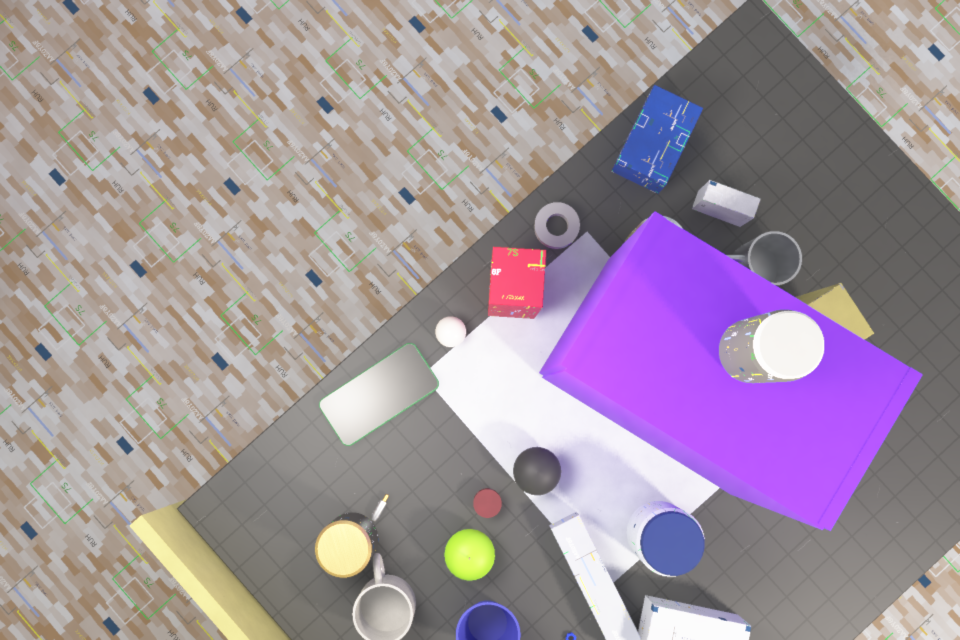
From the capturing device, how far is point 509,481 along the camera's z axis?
1577mm

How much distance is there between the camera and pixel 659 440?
4.427ft

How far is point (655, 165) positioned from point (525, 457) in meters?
0.438

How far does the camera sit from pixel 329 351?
251.4cm

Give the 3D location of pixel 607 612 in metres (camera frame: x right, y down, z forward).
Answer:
(0.173, 0.398, 1.522)

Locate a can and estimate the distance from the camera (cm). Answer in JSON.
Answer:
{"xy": [346, 544], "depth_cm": 146.2}

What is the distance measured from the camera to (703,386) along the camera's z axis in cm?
116.6

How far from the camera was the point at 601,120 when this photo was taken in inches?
100.46

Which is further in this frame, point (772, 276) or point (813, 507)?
point (772, 276)

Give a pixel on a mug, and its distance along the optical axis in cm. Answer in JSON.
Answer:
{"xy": [384, 606], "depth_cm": 156.1}

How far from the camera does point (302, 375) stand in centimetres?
251.0

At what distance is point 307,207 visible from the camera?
2.536 m

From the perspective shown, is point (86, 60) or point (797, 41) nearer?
point (797, 41)

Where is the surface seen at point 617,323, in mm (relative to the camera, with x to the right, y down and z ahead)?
(144, 4, 1170)

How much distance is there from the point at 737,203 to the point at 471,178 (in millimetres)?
1096

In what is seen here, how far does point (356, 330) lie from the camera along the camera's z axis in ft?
8.260

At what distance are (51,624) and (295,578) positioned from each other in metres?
1.178

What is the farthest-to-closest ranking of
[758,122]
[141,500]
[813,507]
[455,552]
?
[141,500] > [758,122] > [455,552] > [813,507]

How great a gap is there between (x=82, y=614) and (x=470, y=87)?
4.795ft
